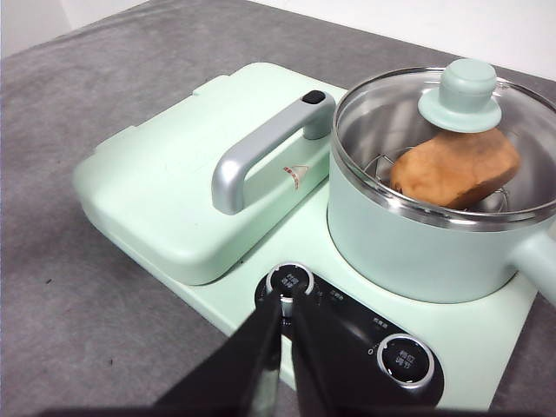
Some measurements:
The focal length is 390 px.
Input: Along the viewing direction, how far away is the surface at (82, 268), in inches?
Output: 14.6 inches
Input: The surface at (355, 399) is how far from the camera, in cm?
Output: 6.8 centimeters
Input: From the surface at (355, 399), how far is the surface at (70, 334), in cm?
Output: 32.9 centimeters
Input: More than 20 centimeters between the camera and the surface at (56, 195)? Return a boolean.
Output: true
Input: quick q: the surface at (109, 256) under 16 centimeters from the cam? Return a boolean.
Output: false
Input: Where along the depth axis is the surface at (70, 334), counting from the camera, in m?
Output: 0.326 meters
